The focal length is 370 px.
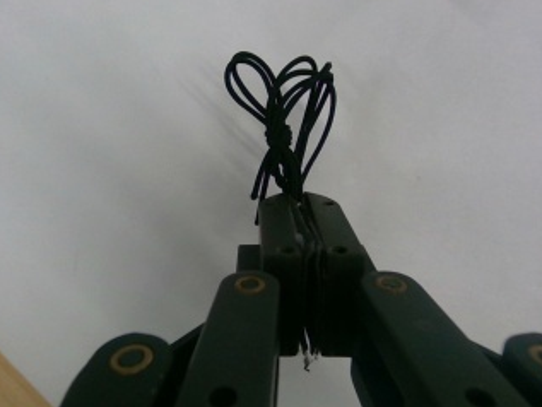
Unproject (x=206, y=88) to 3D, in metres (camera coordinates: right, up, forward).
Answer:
(-0.025, 0.045, 0.143)

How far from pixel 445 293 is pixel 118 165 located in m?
0.139

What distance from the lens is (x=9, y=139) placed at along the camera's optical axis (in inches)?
5.97

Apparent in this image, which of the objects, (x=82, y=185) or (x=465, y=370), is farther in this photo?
(x=82, y=185)

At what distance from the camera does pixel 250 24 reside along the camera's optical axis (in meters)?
0.139

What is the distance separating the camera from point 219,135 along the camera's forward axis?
145mm

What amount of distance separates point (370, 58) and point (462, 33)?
0.034m

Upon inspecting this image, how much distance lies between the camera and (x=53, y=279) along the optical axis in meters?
0.157

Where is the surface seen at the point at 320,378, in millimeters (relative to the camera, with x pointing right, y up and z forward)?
(20, -73, 154)

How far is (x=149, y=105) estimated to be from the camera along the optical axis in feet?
0.477

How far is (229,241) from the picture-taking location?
0.490 feet

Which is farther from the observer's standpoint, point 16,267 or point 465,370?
point 16,267

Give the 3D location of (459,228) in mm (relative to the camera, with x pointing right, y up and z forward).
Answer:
(71, -9, 142)

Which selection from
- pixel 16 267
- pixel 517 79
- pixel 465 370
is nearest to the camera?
pixel 465 370

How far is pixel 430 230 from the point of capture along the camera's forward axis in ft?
0.469

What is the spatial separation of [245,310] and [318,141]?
0.092 m

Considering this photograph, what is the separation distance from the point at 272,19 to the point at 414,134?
2.68 inches

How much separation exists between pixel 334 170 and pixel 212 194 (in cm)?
4.8

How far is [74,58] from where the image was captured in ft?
0.478

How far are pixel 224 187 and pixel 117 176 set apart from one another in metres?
0.045

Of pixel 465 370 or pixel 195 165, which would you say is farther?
pixel 195 165

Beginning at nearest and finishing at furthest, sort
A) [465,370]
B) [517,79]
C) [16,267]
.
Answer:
[465,370] → [517,79] → [16,267]

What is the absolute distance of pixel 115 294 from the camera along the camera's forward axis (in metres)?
0.156
